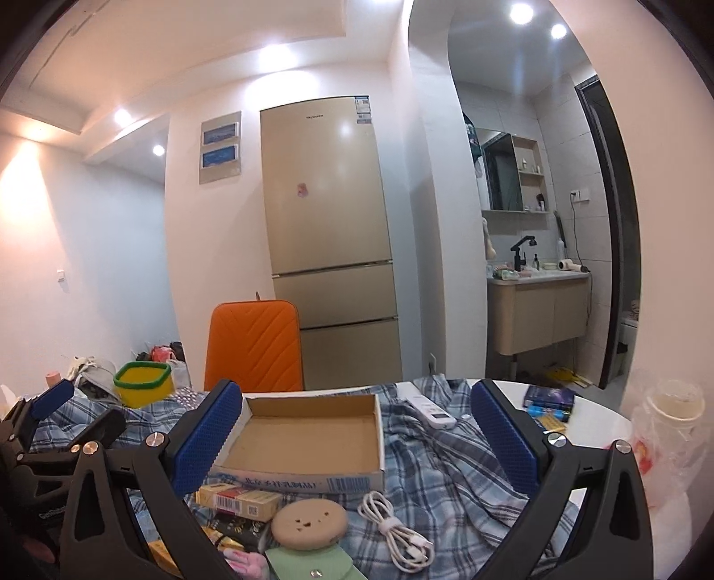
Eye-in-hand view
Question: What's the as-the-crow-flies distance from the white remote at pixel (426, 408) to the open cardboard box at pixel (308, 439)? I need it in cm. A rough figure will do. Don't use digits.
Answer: Nineteen centimetres

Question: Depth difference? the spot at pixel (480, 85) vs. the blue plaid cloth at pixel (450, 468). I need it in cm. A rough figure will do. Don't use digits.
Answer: One hundred twenty centimetres

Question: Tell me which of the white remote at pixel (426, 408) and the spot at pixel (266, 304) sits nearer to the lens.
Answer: The white remote at pixel (426, 408)

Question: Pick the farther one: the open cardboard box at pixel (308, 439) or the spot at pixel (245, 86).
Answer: The spot at pixel (245, 86)

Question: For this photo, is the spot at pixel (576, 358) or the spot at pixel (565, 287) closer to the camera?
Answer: The spot at pixel (565, 287)

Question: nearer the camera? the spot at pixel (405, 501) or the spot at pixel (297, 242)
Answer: The spot at pixel (405, 501)

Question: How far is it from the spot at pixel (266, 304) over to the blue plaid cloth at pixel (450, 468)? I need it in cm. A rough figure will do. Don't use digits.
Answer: Sixty-four centimetres

